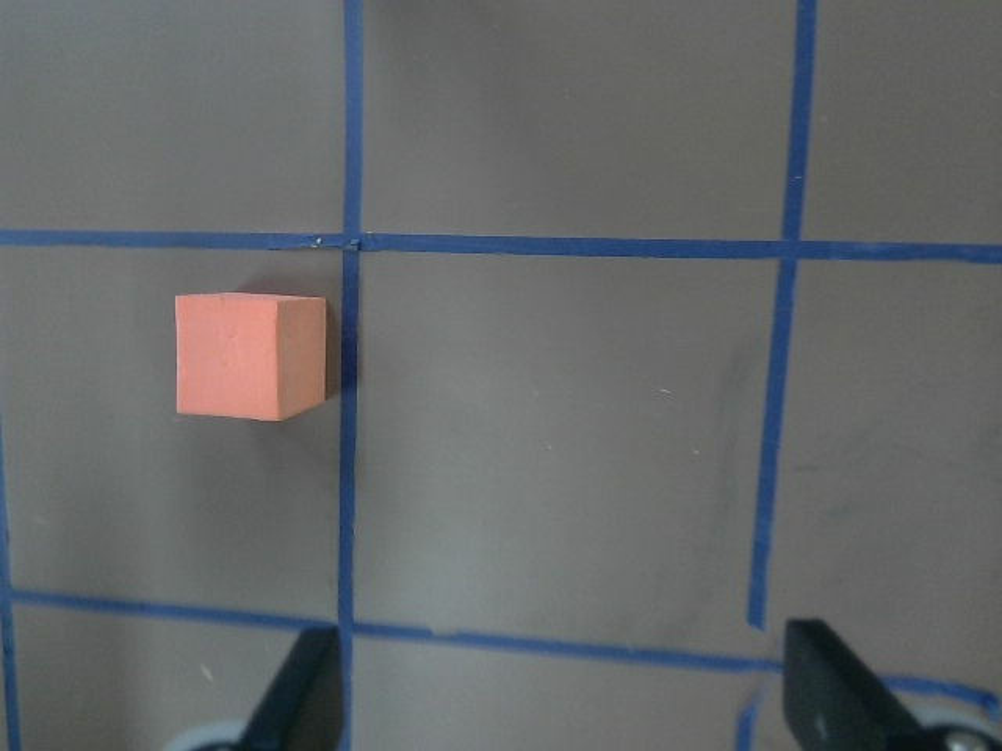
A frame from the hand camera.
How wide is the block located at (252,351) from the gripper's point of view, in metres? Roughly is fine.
About 0.08 m.
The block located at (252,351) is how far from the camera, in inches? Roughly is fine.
About 14 in.
